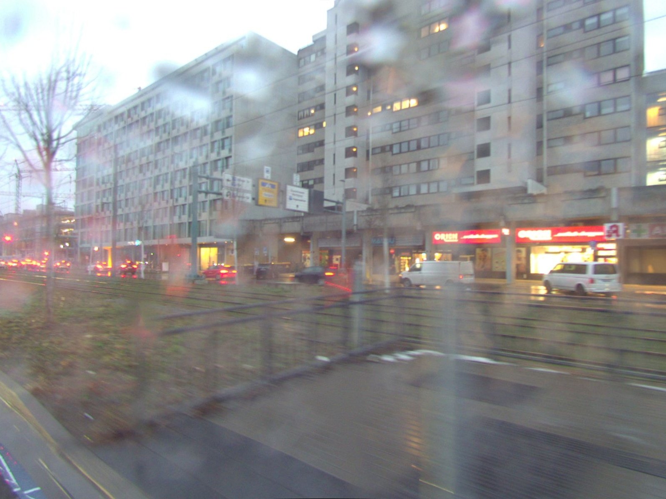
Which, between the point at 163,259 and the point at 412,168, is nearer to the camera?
the point at 412,168

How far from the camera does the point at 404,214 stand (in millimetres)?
37967

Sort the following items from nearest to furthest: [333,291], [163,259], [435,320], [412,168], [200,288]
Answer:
[435,320] < [333,291] < [200,288] < [412,168] < [163,259]

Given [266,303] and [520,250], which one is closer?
[266,303]

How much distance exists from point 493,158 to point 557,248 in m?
10.9

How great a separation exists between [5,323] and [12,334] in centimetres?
161

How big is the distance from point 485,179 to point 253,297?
113 ft

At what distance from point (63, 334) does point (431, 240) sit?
3361 cm

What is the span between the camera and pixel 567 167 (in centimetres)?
4131

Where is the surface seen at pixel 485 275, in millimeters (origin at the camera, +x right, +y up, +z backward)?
(14608, -2404, -40151)

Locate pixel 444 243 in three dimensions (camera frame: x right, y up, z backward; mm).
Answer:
(9881, 537, -37039)

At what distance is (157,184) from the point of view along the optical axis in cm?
7184

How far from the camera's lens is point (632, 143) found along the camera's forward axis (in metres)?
37.9

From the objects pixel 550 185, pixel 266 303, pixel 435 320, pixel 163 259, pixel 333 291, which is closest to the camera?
pixel 435 320

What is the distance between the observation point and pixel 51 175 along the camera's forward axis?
27.6 ft

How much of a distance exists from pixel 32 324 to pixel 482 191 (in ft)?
125

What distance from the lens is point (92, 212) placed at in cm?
3641

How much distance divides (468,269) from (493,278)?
1338 centimetres

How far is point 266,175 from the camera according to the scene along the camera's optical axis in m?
29.8

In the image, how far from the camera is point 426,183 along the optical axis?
51.2m

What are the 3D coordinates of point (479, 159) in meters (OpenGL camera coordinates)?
(15.61, 9.31, -44.43)

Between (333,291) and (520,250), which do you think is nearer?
(333,291)

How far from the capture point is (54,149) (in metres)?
8.32
